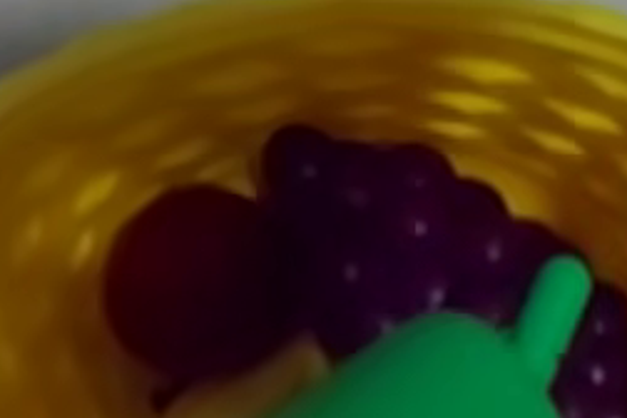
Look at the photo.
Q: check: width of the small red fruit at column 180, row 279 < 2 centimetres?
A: no
